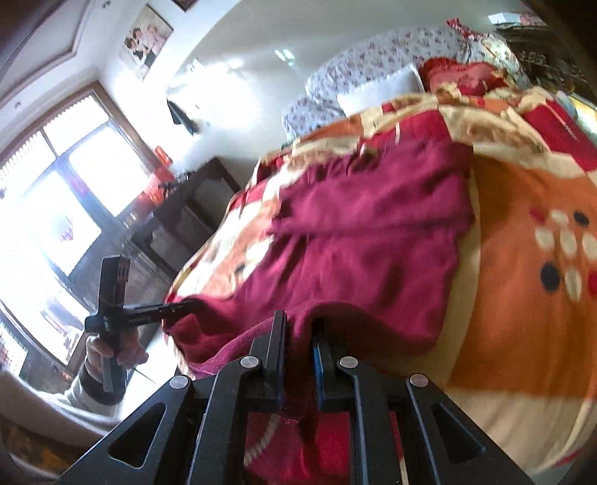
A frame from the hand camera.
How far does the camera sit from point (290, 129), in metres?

1.110

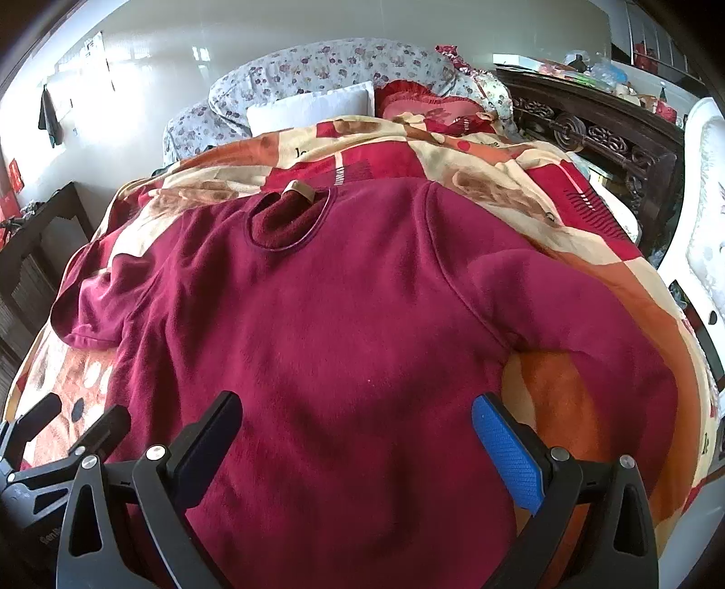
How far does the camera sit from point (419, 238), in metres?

0.223

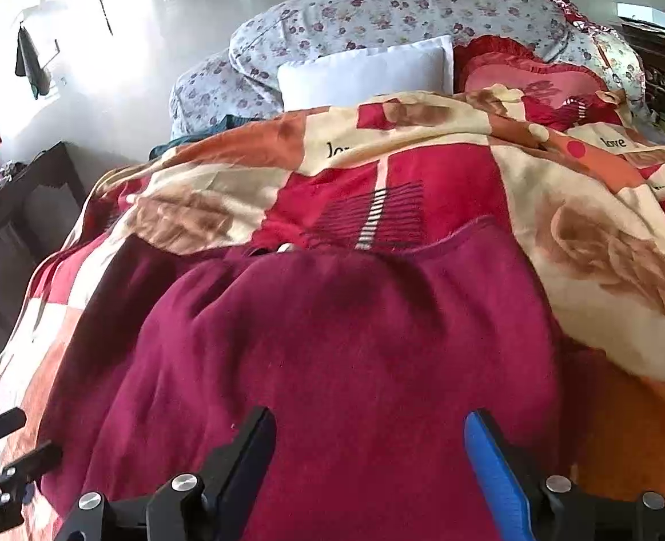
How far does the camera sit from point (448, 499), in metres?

0.120

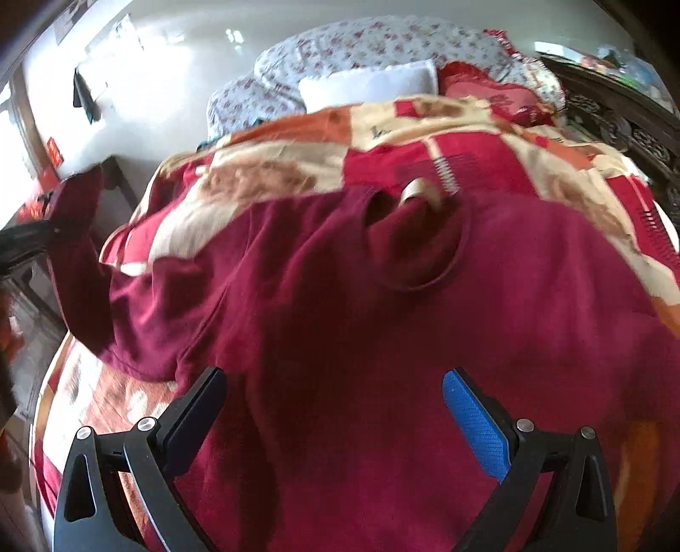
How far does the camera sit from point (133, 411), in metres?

0.178

